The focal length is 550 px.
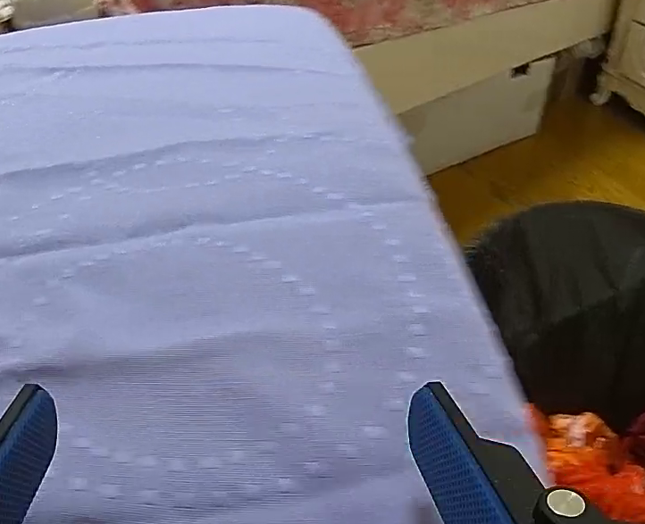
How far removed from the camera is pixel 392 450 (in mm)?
140

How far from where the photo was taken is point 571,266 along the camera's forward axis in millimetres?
336

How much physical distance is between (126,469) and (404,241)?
0.393 ft

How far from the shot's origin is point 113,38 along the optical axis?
1.062 ft

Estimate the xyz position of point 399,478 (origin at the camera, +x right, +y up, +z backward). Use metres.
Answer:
(0.021, -0.055, -0.134)

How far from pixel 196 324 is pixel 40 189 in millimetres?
104

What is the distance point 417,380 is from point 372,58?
81.5 centimetres

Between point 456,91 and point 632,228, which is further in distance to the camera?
point 456,91

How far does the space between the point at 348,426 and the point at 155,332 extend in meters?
0.065

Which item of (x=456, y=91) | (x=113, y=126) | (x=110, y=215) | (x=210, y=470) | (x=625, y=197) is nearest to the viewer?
(x=210, y=470)

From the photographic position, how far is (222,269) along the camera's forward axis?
18.2 cm

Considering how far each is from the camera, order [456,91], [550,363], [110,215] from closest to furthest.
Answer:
[110,215], [550,363], [456,91]

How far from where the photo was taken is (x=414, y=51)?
3.083 feet

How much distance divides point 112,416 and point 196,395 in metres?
0.025

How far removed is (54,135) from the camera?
0.239 meters

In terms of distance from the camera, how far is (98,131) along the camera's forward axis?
241 mm

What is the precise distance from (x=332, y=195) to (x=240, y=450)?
0.356 feet

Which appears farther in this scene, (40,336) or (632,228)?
(632,228)

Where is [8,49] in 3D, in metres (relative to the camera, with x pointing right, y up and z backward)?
(-0.214, 0.150, -0.318)

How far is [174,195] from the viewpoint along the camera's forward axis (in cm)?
20.9

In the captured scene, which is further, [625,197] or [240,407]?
[625,197]

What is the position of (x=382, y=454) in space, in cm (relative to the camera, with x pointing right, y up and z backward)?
(1.7, -5.0, -13.8)

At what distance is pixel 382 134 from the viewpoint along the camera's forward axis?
24.7 centimetres
